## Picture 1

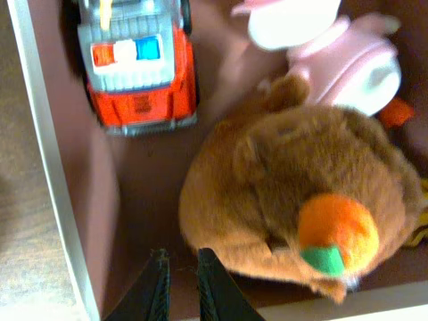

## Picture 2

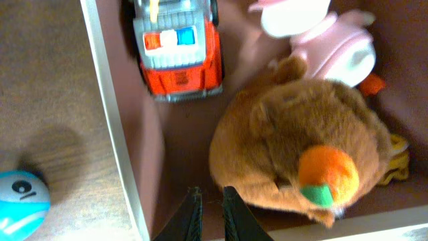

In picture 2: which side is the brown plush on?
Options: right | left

right

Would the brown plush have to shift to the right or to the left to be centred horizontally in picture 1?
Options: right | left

left

